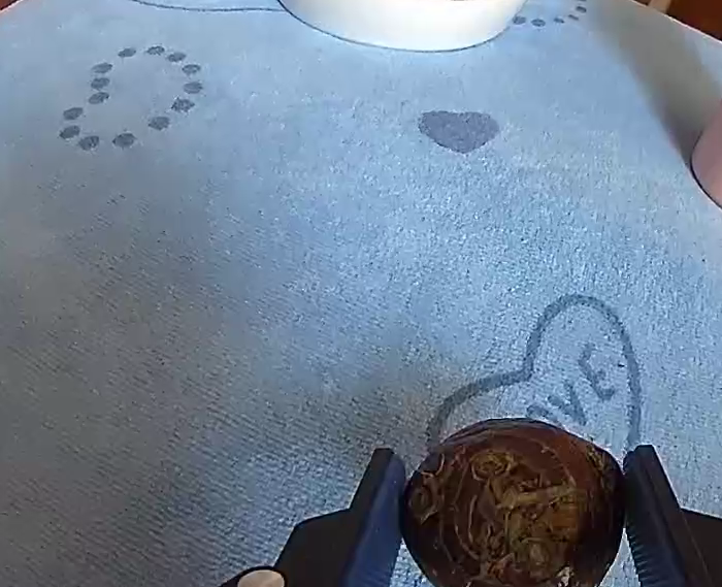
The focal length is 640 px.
Compute the norm of the vector from the spot at pixel x=492, y=107 to the spot at pixel x=65, y=65. (in millimetres) A rough figure will do.
Approximately 184 millimeters.

Find the depth of the spot at pixel x=65, y=65. (in millimetres) A rough figure will do.
Approximately 231 millimeters.

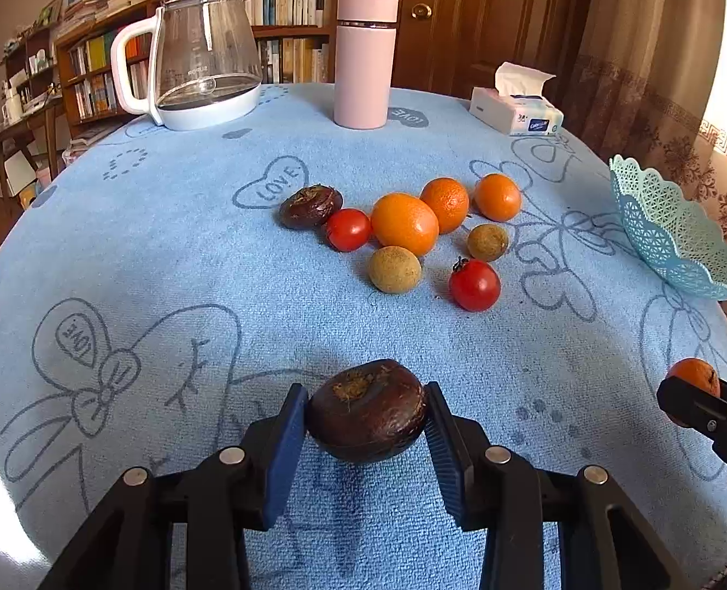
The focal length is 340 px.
Compute the norm of the vector from the spot at pixel x=504, y=100 to the spot at pixel x=136, y=123. (in millimetres) A rough figure will do.
Approximately 519 millimeters.

Find the depth of the spot at pixel x=453, y=55. (in millimetres) A rough figure will do.
Approximately 1021 millimeters.

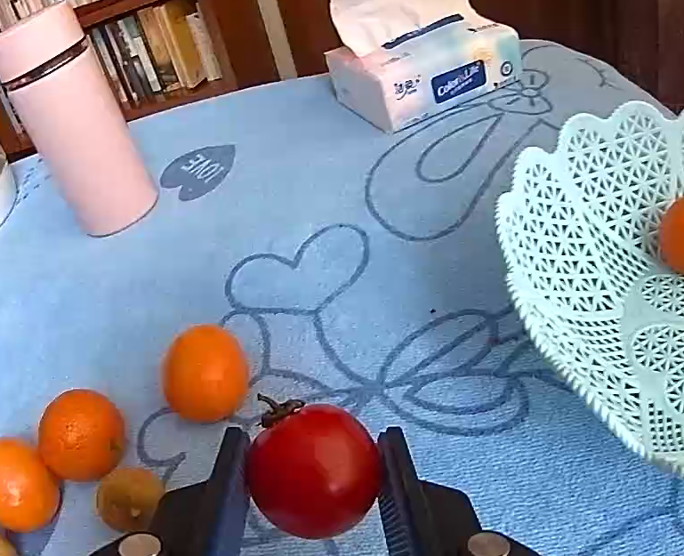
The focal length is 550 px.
Compute the norm of the vector from the spot at pixel x=34, y=253 to the spot at pixel x=169, y=447. (in millimetres) A rough figure will do.
Approximately 238 millimeters.

Find the depth of the spot at pixel x=515, y=264. (in millimetres) A rough figure will do.
Approximately 184 millimeters.

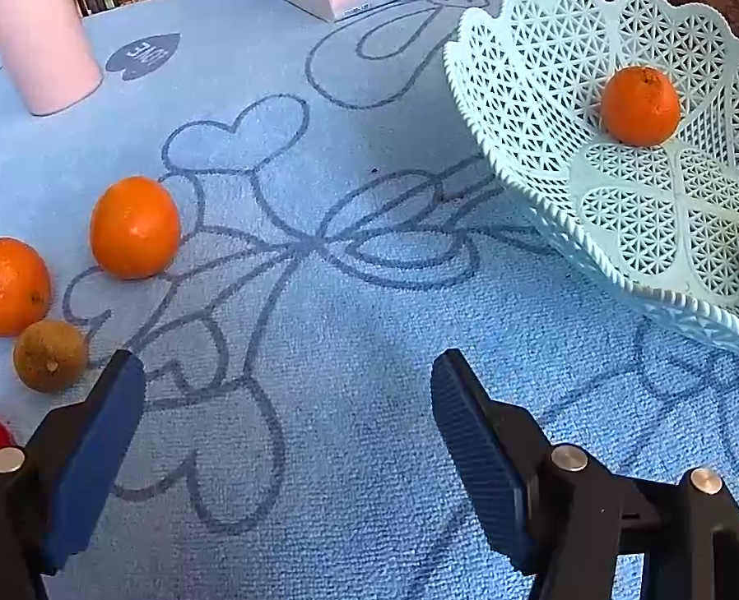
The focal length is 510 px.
Compute the norm of the vector from the spot at pixel x=710, y=96 to the spot at pixel x=171, y=75. (in millimetres) A rough figure will do.
Approximately 328 millimeters.

Find the depth of the spot at pixel x=515, y=500. (in millimetres) A rough figure will do.
Approximately 75 millimeters.

